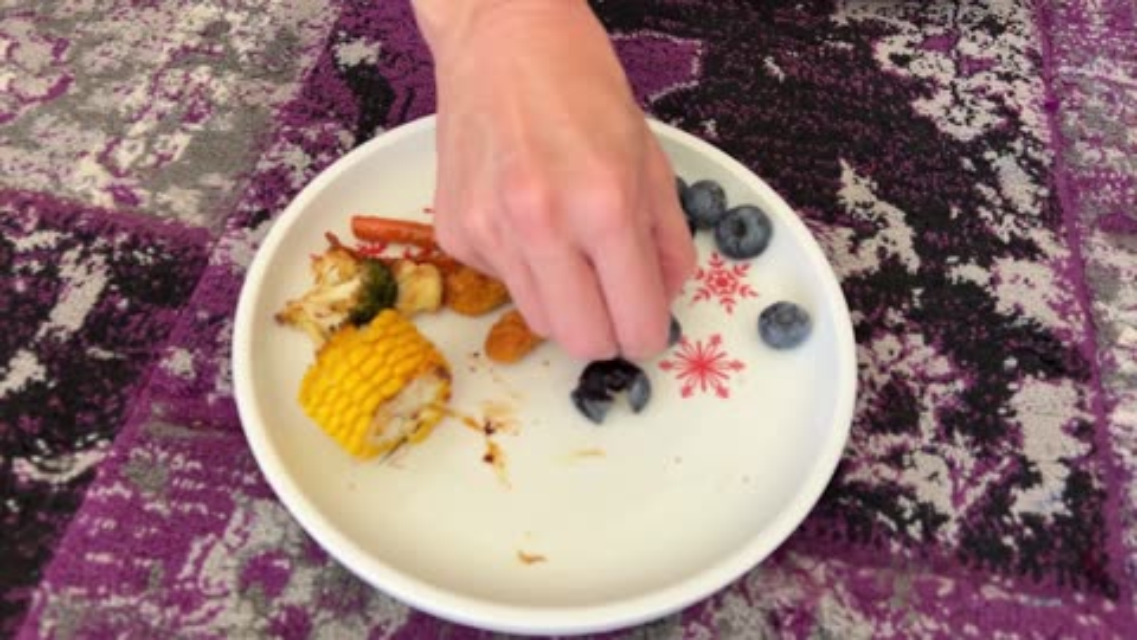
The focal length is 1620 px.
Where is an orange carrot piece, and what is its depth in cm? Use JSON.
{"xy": [394, 231], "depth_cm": 55.1}
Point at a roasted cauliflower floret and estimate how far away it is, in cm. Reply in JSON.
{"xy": [339, 295], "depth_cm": 52.3}
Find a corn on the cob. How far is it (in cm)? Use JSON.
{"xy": [377, 385], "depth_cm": 49.3}
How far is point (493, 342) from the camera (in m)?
0.527
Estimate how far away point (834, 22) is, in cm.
67.1
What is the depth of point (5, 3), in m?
0.652
